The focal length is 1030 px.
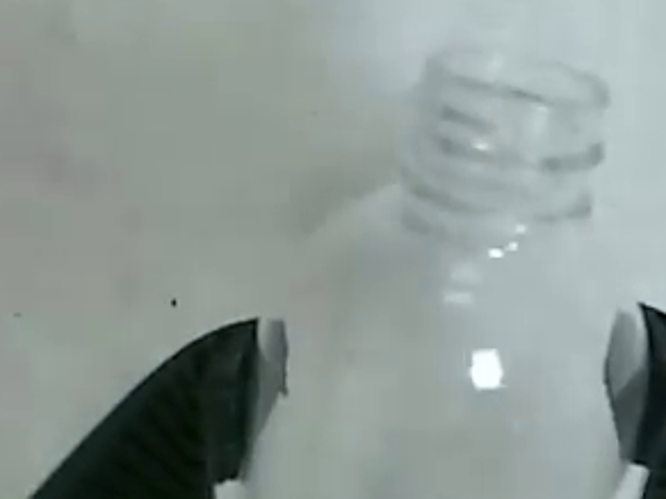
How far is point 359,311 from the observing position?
0.153 metres

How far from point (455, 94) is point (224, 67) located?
3.4 centimetres

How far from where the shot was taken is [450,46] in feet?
0.478

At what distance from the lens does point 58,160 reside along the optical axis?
0.158 metres

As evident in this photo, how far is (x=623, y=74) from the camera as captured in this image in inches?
5.65

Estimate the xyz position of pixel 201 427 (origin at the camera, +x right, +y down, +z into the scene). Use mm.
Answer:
(-14, 19, 113)

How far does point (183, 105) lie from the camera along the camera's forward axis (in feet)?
0.504

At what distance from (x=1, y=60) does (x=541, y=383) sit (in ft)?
0.303

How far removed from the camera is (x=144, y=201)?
0.158m

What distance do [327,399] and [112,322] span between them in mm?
36

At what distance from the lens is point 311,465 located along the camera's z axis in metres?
0.161

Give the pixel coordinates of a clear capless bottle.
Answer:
[500, 135]

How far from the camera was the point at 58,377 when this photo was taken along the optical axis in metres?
0.168

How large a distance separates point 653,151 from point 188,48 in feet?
0.226

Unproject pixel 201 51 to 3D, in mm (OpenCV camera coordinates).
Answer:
(-19, -29, 151)
